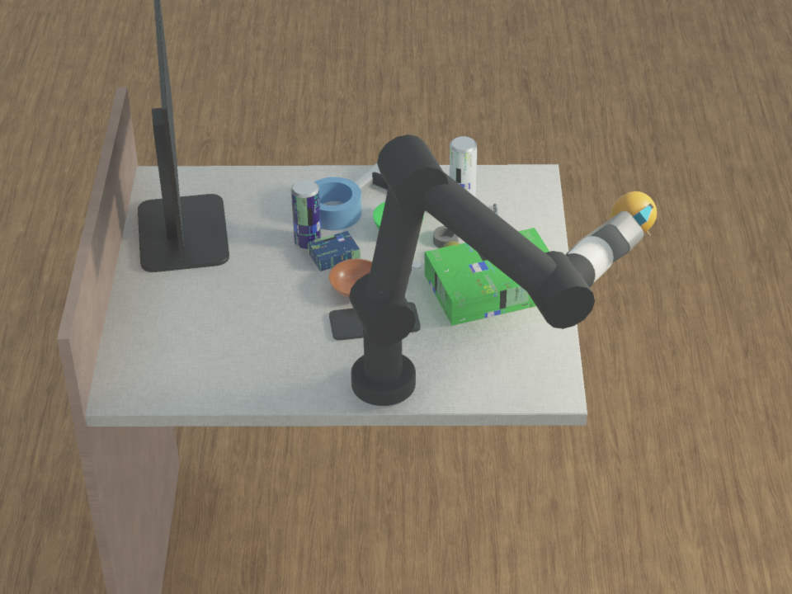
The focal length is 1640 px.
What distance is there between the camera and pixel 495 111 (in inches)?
200.76

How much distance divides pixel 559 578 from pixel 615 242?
123.8 cm

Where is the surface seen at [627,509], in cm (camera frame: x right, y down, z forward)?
(54.4, 49.9, 386.2)

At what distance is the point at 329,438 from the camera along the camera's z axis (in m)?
4.05

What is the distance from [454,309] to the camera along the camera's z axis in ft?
9.77

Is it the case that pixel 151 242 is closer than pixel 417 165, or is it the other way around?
pixel 417 165

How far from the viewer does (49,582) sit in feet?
12.18

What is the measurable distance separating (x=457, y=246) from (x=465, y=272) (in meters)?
0.08

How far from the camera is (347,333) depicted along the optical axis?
2976 millimetres

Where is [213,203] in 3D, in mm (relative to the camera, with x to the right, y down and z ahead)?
(-363, -186, 3268)

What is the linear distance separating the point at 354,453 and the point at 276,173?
3.014ft

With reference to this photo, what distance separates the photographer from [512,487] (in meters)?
3.92

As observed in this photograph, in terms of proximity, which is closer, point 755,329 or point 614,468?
point 614,468

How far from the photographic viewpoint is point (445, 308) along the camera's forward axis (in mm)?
3014

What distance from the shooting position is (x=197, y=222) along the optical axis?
3.22 m

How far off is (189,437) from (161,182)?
111.7 cm

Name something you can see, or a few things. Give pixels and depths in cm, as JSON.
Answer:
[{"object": "monitor", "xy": [195, 209], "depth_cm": 325.4}]

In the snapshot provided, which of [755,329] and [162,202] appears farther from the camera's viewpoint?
[755,329]
